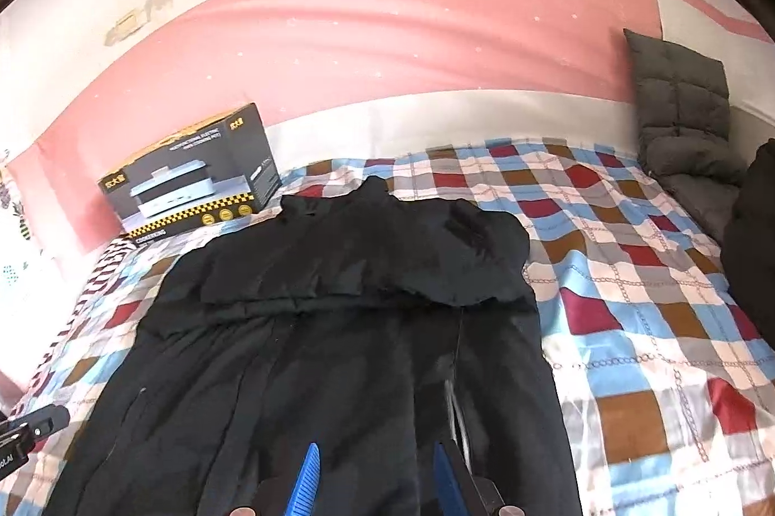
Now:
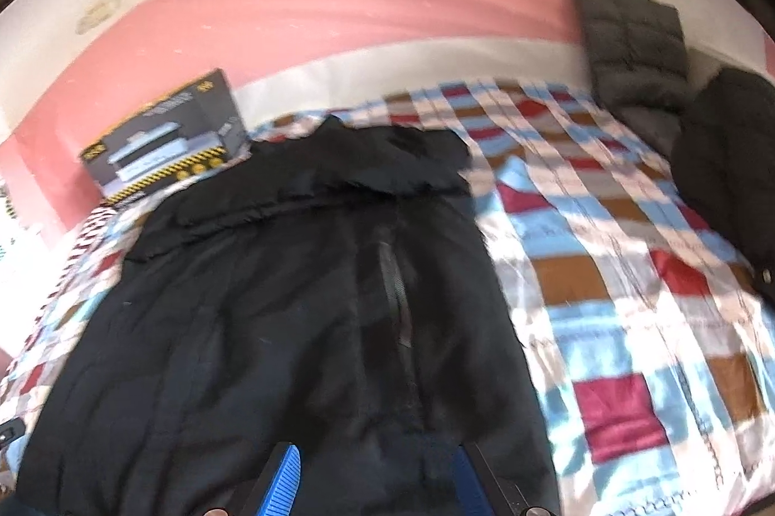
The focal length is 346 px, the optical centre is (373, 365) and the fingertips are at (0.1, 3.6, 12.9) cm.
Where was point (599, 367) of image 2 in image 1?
out of view
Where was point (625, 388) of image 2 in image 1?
out of view
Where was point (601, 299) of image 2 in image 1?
[660, 453]
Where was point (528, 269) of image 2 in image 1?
[593, 413]
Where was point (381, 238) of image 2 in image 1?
[444, 376]
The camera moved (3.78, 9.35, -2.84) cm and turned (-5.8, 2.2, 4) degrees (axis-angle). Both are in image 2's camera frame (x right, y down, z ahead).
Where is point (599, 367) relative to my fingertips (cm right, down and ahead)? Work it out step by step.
Match in image 1: out of view, so can't triangulate
Depth ≈ 21.7 cm
Right of the camera ≈ 16.8 cm
Down from the camera ≈ 0.1 cm
From the fingertips = (right, down, depth) - fingertips = (16.8, 0.1, 21.7) - (0.1, 3.6, 12.9) = (16.7, -3.5, 8.8) cm
Between the fingers? no
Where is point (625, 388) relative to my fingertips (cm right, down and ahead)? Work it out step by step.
Match in image 1: out of view, so can't triangulate
Depth ≈ 20.2 cm
Right of the camera ≈ 18.4 cm
Down from the camera ≈ 1.7 cm
From the fingertips = (right, down, depth) - fingertips = (18.4, 1.7, 20.2) - (0.1, 3.6, 12.9) = (18.3, -1.9, 7.3) cm
Between the fingers? no
